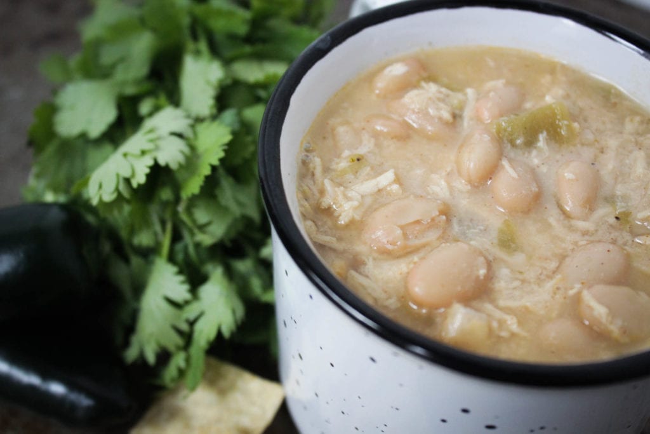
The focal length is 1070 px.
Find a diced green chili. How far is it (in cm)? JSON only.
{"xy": [537, 126], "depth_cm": 20.6}
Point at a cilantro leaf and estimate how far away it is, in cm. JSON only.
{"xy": [211, 318], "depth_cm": 23.0}
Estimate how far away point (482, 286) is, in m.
0.185
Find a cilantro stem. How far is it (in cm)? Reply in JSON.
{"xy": [166, 239], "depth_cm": 24.3}
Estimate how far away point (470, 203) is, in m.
0.197
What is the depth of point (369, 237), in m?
0.191
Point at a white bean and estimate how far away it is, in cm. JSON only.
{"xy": [405, 224], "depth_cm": 19.1}
